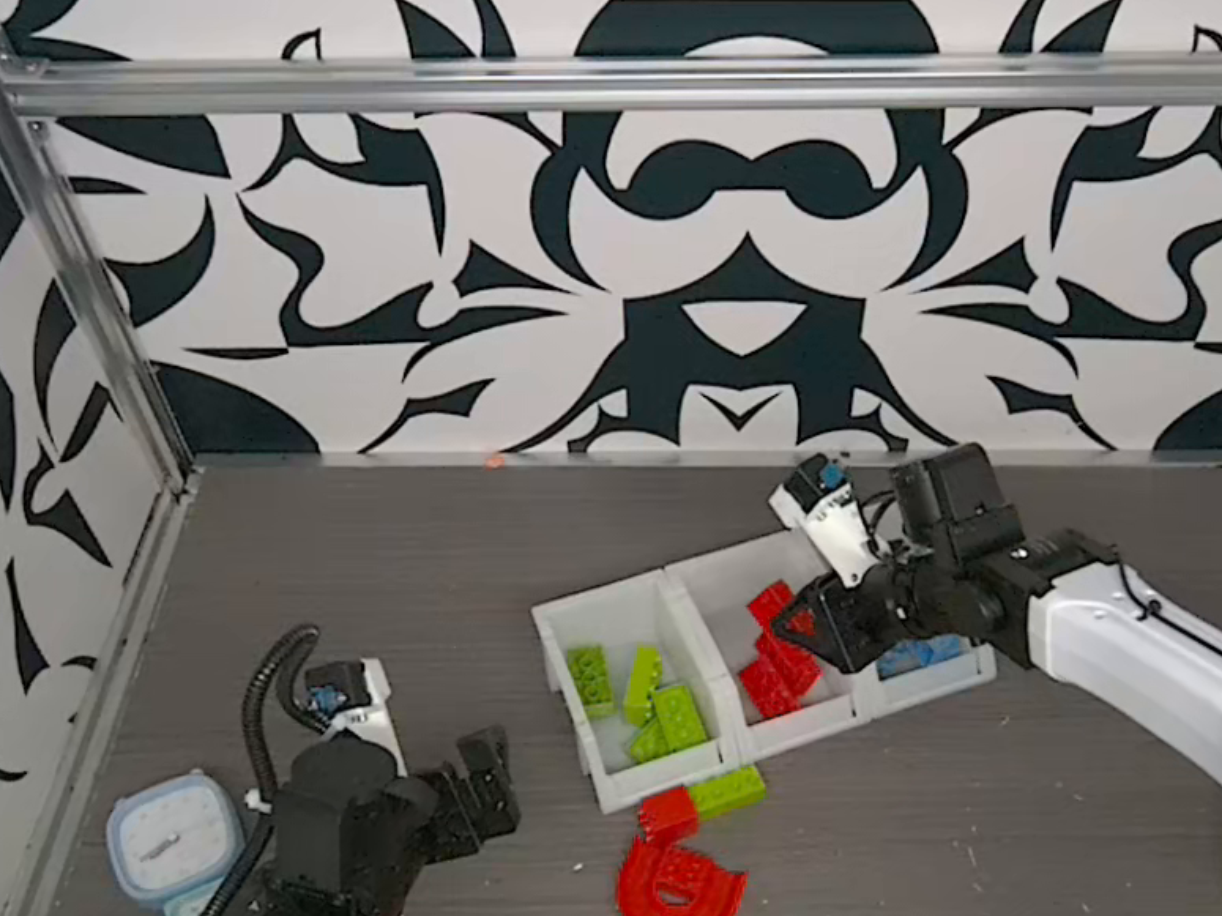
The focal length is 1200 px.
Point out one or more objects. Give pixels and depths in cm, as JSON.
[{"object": "lone green lego brick", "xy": [588, 662], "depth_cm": 104.4}]
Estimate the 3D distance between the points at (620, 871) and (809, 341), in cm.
54.9
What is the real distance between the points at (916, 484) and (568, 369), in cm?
52.6
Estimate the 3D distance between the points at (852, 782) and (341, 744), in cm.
47.7
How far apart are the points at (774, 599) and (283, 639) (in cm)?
42.0
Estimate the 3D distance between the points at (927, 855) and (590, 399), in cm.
56.9
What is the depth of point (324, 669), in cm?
73.4
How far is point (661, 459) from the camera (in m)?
1.299
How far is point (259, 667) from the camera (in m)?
0.593
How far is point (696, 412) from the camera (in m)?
1.242
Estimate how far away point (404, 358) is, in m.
1.187
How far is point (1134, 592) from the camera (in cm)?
65.7
